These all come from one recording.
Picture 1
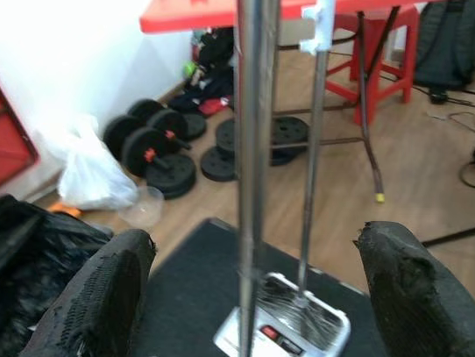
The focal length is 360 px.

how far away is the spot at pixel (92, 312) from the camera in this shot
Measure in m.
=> 0.067
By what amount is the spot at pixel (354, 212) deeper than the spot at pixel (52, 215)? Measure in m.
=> 0.266
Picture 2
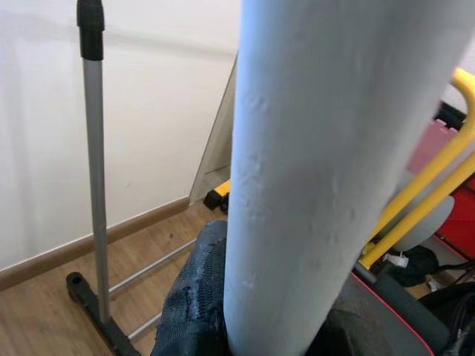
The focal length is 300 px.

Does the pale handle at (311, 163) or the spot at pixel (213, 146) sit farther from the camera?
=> spot at pixel (213, 146)
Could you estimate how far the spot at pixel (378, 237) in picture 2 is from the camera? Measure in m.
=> 1.073
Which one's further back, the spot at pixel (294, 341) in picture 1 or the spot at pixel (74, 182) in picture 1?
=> spot at pixel (74, 182) in picture 1
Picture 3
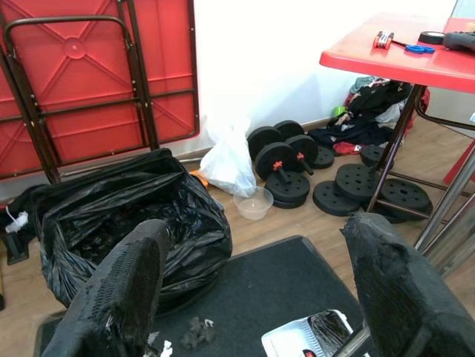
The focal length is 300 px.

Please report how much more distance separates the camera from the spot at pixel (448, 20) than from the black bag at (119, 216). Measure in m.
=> 0.162
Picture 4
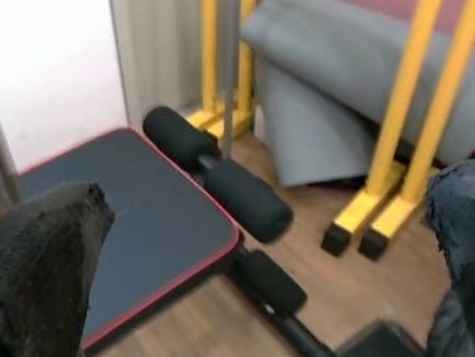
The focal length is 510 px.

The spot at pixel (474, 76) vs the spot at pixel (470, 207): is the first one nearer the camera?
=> No
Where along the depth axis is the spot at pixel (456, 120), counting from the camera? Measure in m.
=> 1.078
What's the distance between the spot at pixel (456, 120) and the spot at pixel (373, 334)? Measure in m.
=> 0.471
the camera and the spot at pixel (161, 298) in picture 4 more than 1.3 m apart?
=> No
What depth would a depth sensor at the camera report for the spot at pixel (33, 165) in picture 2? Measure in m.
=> 0.563
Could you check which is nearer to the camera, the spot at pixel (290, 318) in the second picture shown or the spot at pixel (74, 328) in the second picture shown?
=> spot at pixel (290, 318) in the second picture shown
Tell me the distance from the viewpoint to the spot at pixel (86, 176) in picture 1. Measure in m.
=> 1.263
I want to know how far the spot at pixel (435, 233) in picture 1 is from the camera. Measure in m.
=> 1.100
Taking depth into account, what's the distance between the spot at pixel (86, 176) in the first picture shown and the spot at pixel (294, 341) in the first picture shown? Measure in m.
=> 0.889
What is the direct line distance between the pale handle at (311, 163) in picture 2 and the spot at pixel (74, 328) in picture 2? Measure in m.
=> 0.921
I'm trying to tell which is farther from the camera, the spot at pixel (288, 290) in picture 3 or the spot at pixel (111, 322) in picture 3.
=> spot at pixel (288, 290) in picture 3
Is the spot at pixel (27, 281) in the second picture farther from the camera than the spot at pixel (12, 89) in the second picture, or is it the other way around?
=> spot at pixel (27, 281) in the second picture
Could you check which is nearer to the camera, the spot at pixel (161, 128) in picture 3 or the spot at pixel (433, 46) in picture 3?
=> spot at pixel (433, 46) in picture 3
